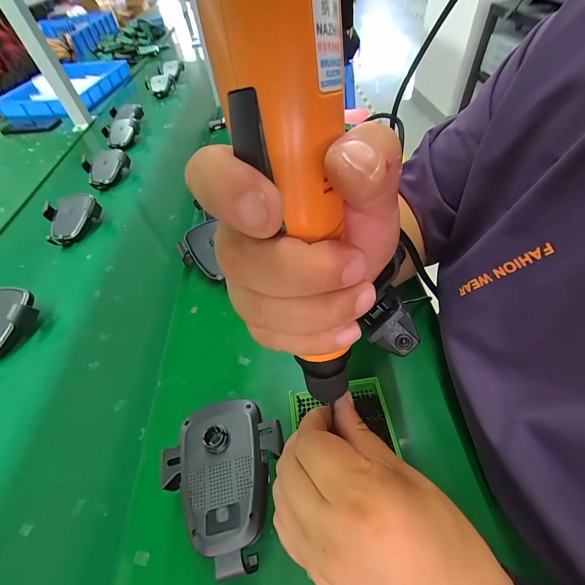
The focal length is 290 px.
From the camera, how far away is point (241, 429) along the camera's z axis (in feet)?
0.79

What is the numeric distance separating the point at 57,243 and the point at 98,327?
8.76 inches

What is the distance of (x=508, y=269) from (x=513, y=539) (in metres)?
0.21

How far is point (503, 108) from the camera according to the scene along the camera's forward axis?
8.14 inches

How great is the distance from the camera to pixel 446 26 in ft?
5.24

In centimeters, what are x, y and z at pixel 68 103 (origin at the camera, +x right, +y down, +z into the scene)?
(-59.5, -50.2, 77.5)

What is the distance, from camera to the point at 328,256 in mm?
107

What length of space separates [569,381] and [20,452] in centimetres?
50.5

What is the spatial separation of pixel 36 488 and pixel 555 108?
536 mm

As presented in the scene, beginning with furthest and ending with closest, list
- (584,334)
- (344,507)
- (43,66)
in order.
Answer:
(43,66), (584,334), (344,507)

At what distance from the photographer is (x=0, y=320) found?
398 millimetres

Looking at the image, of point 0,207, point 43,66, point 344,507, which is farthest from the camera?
point 43,66

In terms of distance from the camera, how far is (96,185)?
0.62 meters

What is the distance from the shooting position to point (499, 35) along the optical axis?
1.63 meters

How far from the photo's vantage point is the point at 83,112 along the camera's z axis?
0.80m

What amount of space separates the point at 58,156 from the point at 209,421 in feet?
2.73

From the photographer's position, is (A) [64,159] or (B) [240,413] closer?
(B) [240,413]

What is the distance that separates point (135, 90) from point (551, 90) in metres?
1.18

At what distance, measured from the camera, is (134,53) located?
1.10 metres

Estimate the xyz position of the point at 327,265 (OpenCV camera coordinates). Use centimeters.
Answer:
(1.3, -1.0, 10.6)

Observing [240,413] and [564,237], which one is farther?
[240,413]

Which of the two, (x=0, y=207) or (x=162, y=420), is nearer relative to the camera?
(x=162, y=420)

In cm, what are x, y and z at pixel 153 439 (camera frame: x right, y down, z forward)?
(-14.7, 15.6, 30.9)
